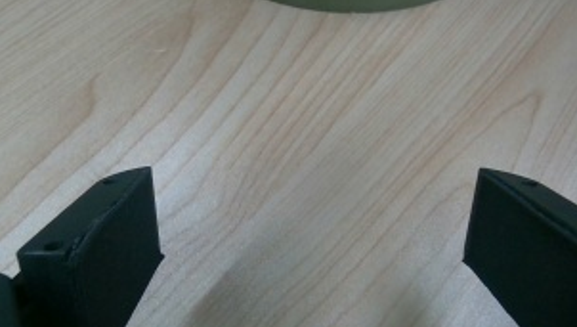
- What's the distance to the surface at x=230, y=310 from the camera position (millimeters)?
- Estimated at 115 millimeters.
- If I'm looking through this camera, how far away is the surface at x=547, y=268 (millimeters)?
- 75 millimeters, roughly.
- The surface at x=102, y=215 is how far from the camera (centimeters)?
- Roughly 7.5 centimeters from the viewpoint.
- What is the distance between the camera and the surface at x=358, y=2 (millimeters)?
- The depth is 171 millimeters.
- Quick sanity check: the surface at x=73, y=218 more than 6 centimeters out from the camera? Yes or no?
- yes
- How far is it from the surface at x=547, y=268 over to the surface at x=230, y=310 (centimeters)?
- Close to 7.8 centimeters.
